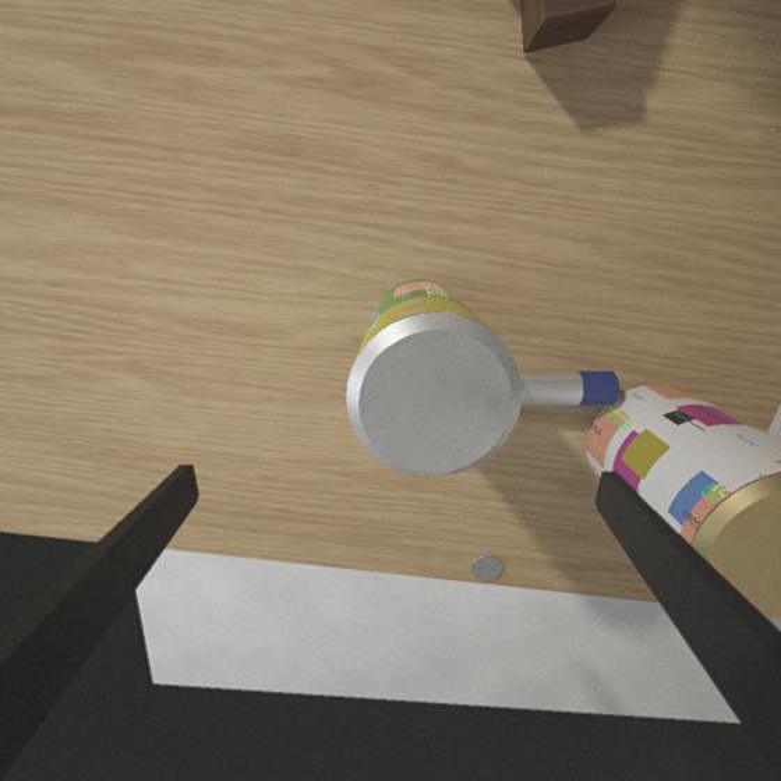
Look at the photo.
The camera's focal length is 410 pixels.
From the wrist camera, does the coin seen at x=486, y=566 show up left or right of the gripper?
right
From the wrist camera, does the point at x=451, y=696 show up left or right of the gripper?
right
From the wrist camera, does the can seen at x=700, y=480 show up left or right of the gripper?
right
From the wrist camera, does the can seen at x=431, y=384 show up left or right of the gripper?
right
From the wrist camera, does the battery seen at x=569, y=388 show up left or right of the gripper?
right
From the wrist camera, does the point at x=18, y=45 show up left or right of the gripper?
left
